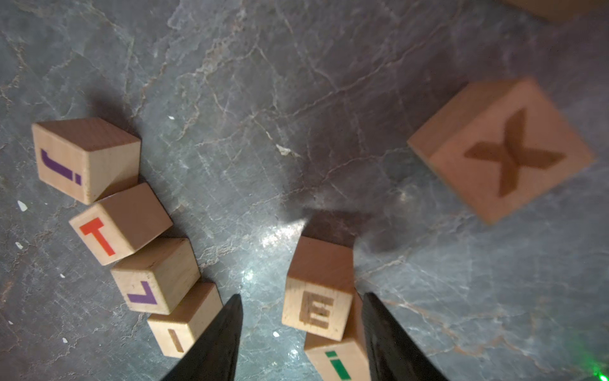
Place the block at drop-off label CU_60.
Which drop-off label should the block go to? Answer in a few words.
CU_60
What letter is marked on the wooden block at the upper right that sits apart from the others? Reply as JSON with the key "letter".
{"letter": "X"}
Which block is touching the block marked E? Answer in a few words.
the block with a green mark
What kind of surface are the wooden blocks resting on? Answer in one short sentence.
The blocks are on a dark grey, marble-like surface with pale veins.
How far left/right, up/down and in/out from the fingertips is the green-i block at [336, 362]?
17 millimeters to the right / 34 millimeters down / 3 millimeters back
